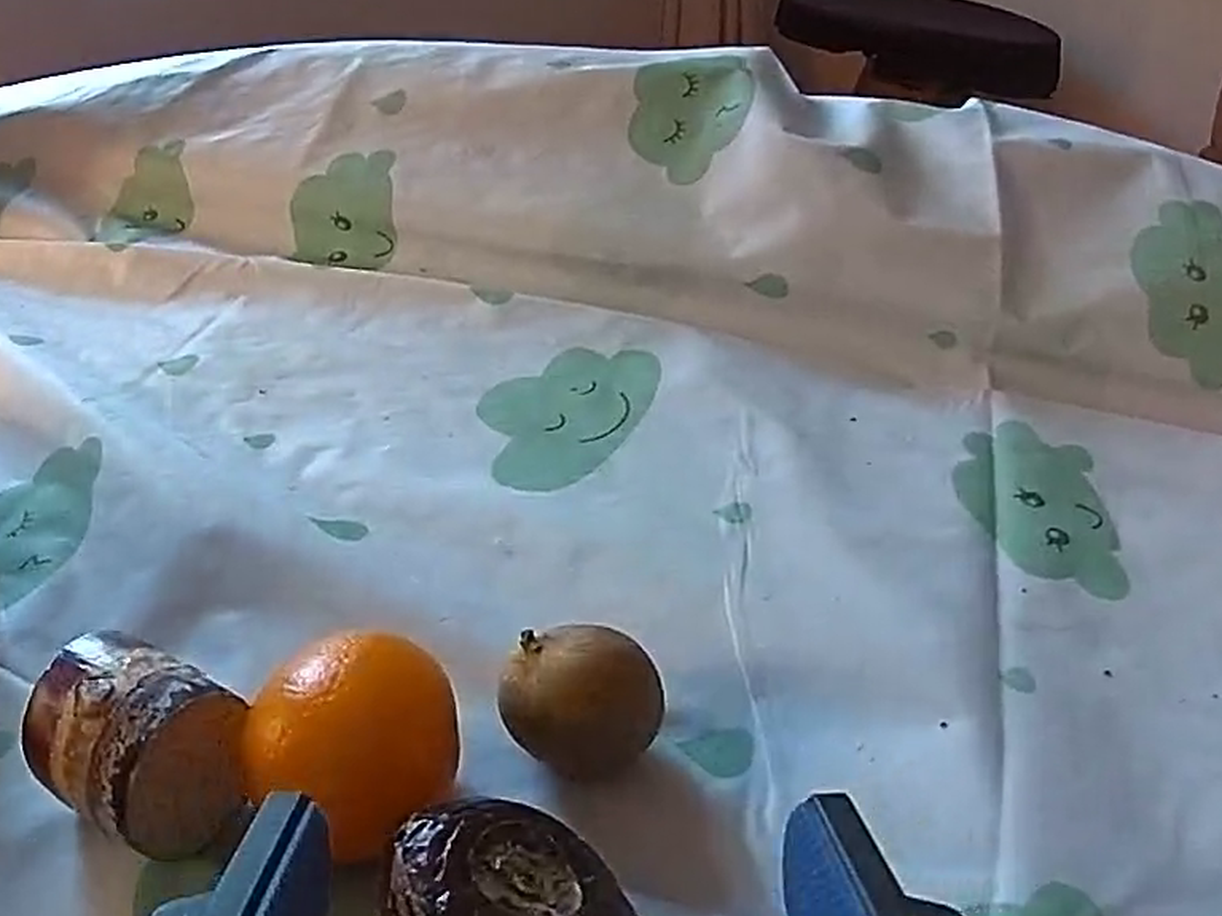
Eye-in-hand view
Scanning the photo from the right edge inward, does the cut purple-skinned chunk show up earlier than the brown round fruit located at (582, 700)? Answer in JSON.
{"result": "no"}
Should the camera pan left to bring the cut purple-skinned chunk to the centre of the shot? Answer in JSON.
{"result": "yes"}
